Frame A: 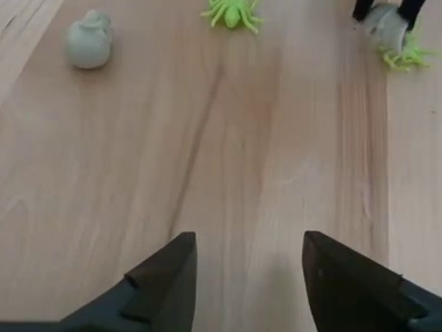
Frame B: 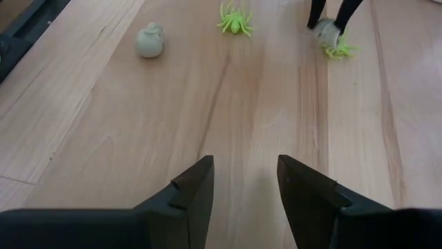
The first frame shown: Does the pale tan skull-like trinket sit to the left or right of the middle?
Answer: Left.
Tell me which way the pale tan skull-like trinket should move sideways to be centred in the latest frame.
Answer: Right.
